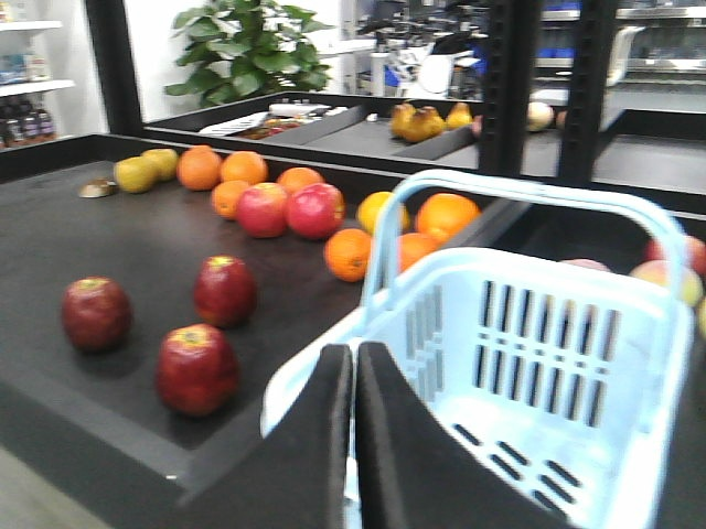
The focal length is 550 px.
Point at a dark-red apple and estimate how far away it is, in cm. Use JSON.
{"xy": [196, 379], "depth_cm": 48.7}
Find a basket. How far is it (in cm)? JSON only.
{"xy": [549, 364], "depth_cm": 47.0}
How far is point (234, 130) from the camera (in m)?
1.651
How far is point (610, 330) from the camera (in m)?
0.437
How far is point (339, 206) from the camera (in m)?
0.905
